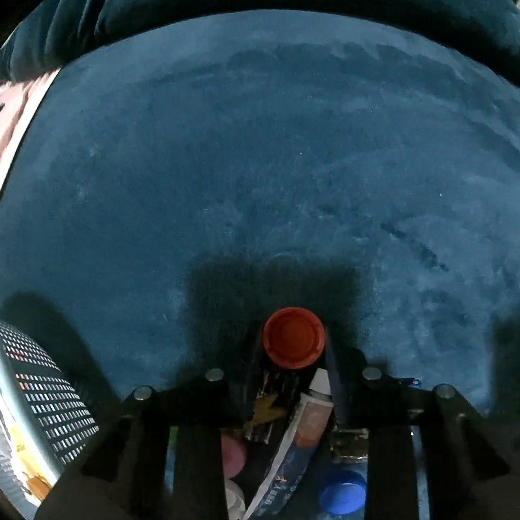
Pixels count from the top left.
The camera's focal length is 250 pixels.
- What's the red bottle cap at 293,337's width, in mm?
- Around 30 millimeters.
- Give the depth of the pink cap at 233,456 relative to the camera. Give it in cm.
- Around 9.4 centimeters.
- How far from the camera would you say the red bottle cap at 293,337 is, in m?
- Around 0.114 meters.
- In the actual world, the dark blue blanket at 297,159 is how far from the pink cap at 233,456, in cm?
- Around 17.4 centimeters.
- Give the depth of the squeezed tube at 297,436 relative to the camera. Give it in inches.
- Around 4.0 inches.
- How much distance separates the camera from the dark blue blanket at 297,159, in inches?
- Around 5.7 inches.
